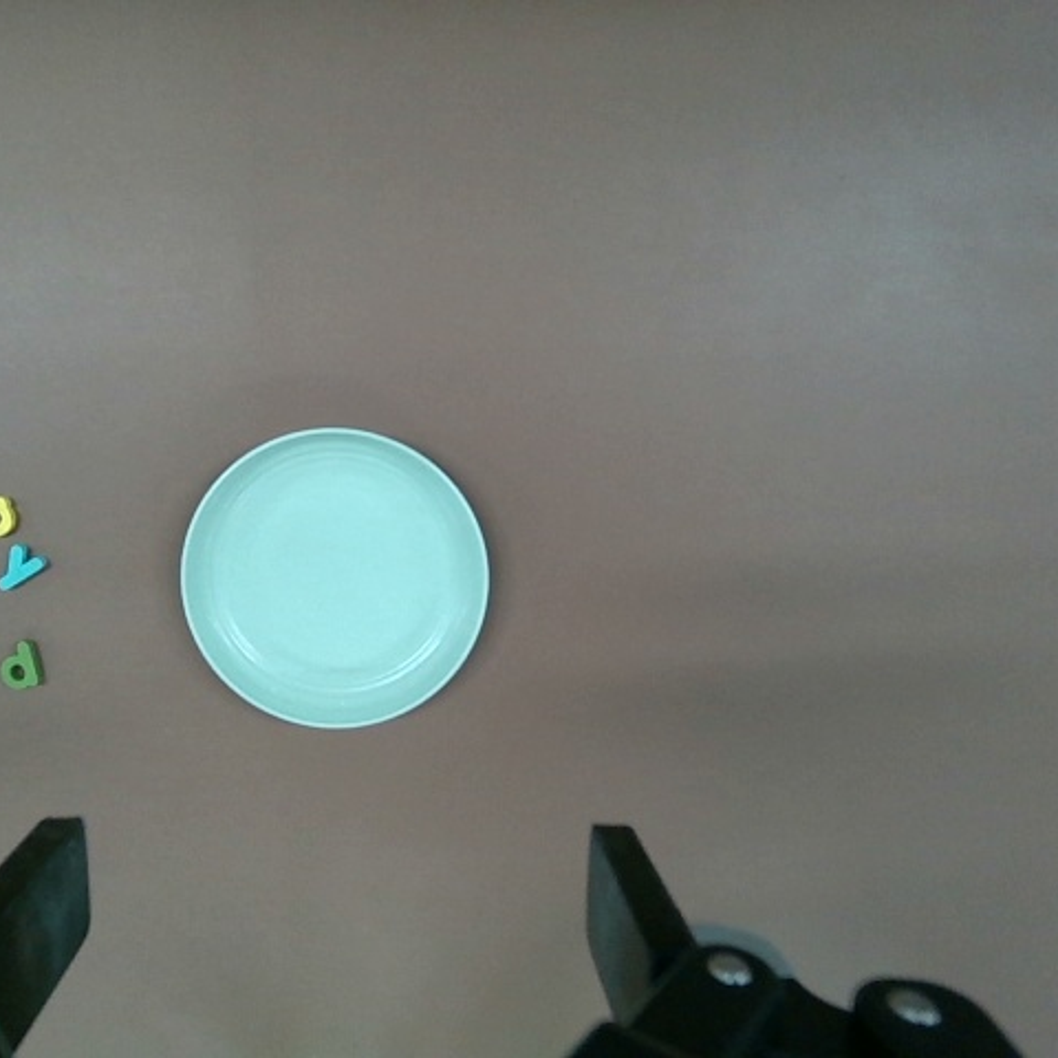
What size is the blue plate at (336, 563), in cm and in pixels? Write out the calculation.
Real size ≈ 19.8 cm
Edge pixels: (181, 577), (488, 577)
Apparent size = 488 - 181 = 307 px
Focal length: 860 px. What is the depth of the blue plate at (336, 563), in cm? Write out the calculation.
Distance from the camera = focal length · real size / apparent size = 860 · 19.8 / 307 = 55.5 cm
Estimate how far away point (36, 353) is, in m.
0.551
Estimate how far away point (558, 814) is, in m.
0.601
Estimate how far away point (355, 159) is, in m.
0.531
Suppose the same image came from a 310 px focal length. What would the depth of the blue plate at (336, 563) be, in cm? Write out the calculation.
Distance from the camera = focal length · real size / apparent size = 310 · 19.8 / 307 = 20.0 cm
